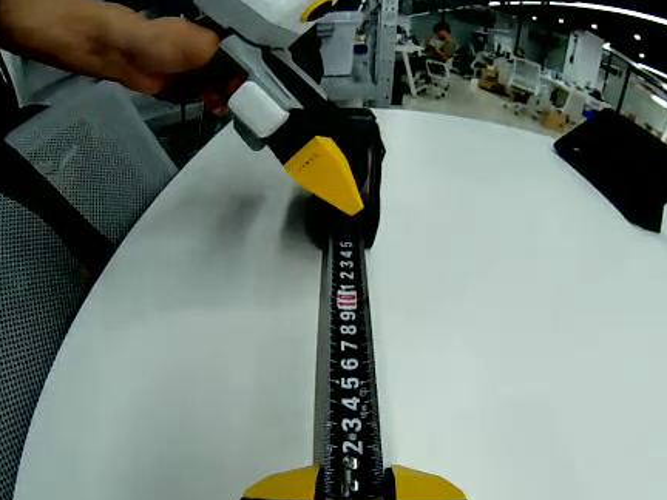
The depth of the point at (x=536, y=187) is thirty-two centimetres.
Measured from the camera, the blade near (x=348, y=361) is thirteen centimetres away.
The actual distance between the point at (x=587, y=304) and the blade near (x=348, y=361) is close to eighteen centimetres.
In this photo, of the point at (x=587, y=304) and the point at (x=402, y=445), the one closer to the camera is the point at (x=402, y=445).
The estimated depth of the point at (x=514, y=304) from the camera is eighteen centimetres.
